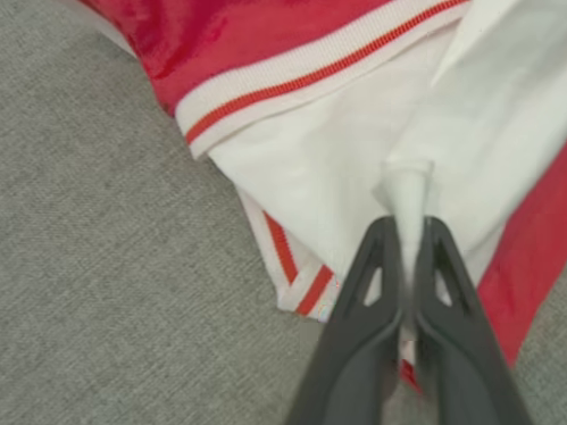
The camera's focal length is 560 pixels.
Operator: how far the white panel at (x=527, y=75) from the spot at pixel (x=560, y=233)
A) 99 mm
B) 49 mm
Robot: B) 49 mm
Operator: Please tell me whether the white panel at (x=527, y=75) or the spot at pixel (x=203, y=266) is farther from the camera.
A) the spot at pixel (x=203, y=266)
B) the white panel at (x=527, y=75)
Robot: A) the spot at pixel (x=203, y=266)
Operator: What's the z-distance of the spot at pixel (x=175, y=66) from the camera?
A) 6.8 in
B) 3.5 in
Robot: A) 6.8 in
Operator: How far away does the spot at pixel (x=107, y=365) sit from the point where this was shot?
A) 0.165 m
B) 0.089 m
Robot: A) 0.165 m
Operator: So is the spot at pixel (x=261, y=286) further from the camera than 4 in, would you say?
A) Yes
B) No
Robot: A) Yes
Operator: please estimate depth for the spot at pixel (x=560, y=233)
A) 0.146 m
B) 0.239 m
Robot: A) 0.146 m
